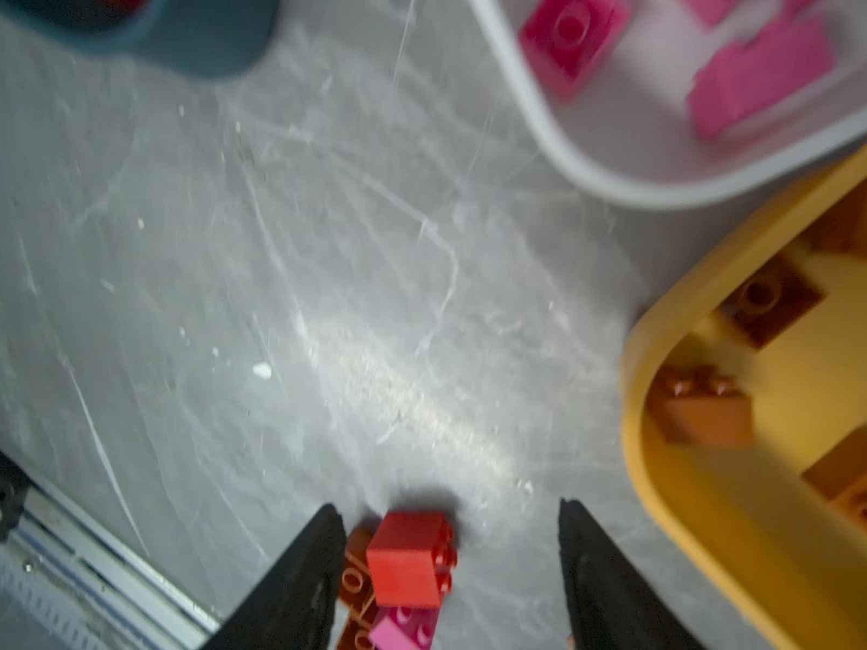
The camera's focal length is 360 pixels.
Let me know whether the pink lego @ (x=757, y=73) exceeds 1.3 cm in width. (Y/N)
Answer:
Y.
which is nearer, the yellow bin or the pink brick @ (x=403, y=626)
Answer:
Looks like the yellow bin.
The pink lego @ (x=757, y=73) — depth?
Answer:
The pink lego @ (x=757, y=73) sits about 13.3 cm away.
